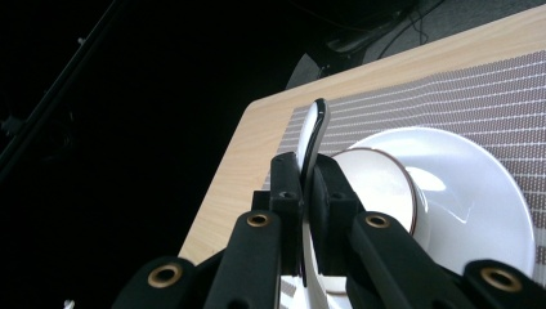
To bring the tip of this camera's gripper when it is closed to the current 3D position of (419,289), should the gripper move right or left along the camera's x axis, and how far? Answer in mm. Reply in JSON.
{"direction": "right", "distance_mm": 17}

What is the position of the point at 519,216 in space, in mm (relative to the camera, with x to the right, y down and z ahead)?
(158, 40, 178)

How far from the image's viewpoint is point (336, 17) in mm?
1498

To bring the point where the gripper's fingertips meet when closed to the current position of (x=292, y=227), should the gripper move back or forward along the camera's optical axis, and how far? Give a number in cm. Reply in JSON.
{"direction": "back", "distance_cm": 3.6}

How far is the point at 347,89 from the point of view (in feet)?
1.30

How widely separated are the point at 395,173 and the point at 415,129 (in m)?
0.09

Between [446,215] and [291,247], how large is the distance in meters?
0.20

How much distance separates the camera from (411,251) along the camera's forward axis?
0.06m

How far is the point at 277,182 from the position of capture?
86 mm

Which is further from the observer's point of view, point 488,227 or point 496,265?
point 488,227

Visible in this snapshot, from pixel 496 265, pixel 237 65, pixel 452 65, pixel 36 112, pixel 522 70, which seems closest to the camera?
pixel 496 265

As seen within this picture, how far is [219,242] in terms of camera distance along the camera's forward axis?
0.45 metres

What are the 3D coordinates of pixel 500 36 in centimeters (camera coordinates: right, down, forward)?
(21.6, -11.2, 26.4)

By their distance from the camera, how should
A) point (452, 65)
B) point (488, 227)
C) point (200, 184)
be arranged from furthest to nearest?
point (200, 184)
point (452, 65)
point (488, 227)

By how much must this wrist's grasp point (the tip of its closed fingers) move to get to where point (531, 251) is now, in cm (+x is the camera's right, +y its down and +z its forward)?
(14.4, 5.1, 5.2)

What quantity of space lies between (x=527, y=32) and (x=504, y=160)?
4.99 inches

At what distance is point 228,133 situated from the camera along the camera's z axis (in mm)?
1274

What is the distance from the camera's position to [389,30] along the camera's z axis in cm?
139.7

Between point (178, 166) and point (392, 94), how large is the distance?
968 mm

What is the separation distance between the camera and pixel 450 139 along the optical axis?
0.769 feet

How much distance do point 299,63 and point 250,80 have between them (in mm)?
557

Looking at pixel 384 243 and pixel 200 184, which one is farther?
pixel 200 184

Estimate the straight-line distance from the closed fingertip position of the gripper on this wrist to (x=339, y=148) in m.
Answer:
0.25

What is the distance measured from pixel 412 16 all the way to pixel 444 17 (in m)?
0.18

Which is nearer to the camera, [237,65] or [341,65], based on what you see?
[237,65]

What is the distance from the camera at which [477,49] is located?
27.5 centimetres

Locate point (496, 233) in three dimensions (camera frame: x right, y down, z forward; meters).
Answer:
(0.153, 0.054, 0.189)
